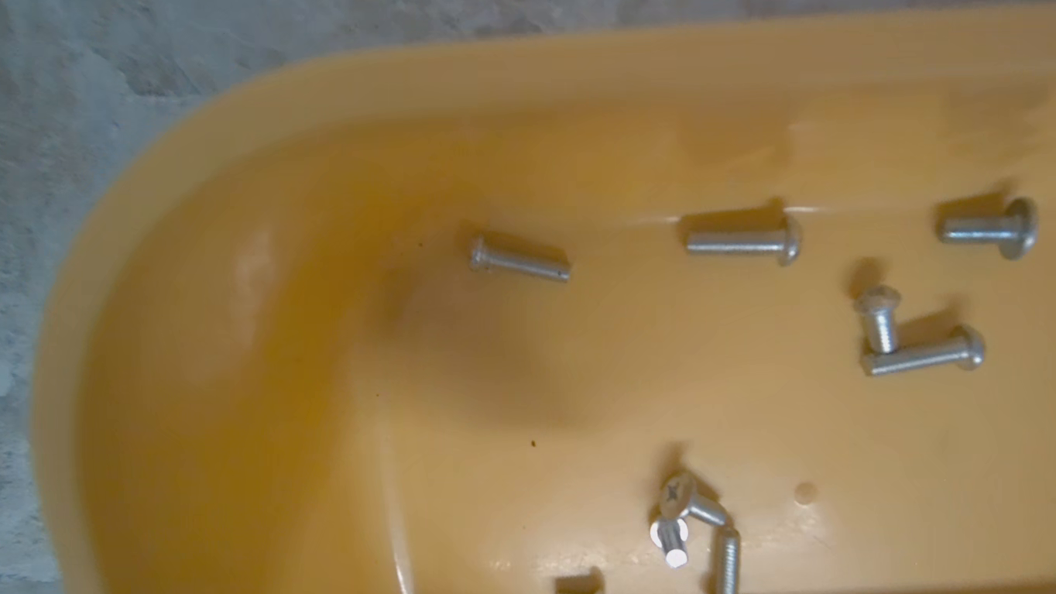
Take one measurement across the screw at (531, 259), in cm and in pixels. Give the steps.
Real size ≈ 2.0 cm
Endpoints: (471, 251), (568, 265)
Apparent size = sqrt((568 - 471)^2 + (265 - 251)^2) = 98 px
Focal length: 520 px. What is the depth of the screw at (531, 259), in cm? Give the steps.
Depth = focal length * real size / apparent size = 520 * 2.0 / 98 = 10.6 cm
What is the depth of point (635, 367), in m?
0.118
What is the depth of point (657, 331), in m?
0.116
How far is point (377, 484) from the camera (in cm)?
12.8
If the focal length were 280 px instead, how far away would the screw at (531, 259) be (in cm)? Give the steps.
Depth = focal length * real size / apparent size = 280 * 2.0 / 98 = 5.7 cm
